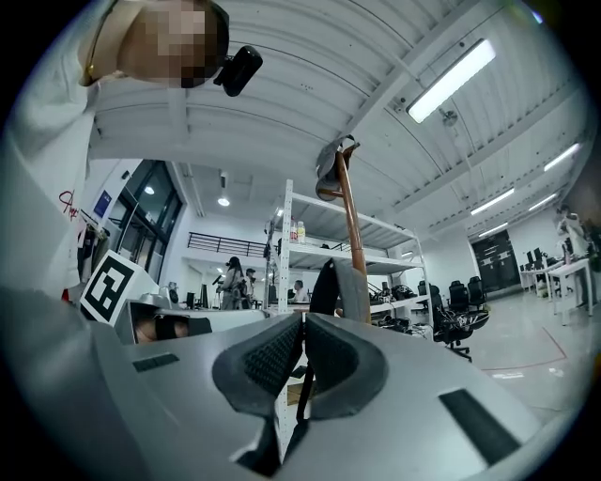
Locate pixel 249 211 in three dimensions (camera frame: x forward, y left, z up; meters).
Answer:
(5.591, 2.192, 1.248)

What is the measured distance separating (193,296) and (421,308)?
9.129 m

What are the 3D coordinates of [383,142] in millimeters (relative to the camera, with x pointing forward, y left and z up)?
(1473, -1060, 1301)

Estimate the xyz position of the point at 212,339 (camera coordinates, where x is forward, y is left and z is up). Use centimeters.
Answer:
(6.1, 5.0, -5.4)

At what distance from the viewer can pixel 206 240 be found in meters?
5.579

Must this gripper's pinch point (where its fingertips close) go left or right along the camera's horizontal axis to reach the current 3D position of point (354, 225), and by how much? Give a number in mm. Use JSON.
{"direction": "right", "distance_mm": 150}

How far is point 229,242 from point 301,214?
551.8 cm

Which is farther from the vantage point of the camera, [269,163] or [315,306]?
[269,163]

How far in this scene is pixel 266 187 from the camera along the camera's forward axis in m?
4.425

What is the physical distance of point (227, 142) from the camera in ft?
4.924

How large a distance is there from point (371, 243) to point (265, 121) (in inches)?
84.75

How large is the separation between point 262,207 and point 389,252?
475.5 cm

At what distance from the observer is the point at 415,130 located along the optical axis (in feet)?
3.958

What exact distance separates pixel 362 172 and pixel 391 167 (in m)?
0.457

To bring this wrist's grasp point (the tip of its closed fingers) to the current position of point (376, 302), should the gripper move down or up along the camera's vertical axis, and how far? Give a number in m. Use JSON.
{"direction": "down", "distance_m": 0.503}

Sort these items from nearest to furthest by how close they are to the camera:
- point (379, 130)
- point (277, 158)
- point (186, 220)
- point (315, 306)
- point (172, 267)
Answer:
point (315, 306), point (379, 130), point (277, 158), point (172, 267), point (186, 220)

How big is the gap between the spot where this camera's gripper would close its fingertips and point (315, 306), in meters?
0.224

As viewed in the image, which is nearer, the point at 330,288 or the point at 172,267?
the point at 330,288

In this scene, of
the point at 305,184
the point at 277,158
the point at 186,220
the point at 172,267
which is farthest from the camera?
the point at 186,220

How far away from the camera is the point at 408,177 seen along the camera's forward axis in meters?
1.950

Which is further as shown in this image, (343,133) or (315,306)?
(343,133)

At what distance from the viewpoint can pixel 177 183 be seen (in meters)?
3.949

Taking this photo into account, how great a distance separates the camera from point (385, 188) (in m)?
2.277

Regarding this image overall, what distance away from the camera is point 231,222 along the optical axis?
5.949 m

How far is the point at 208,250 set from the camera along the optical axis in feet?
18.020

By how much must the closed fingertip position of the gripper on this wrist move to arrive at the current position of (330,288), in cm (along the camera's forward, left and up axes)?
(19.9, -6.9, -5.2)

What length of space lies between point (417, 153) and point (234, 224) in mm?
6491
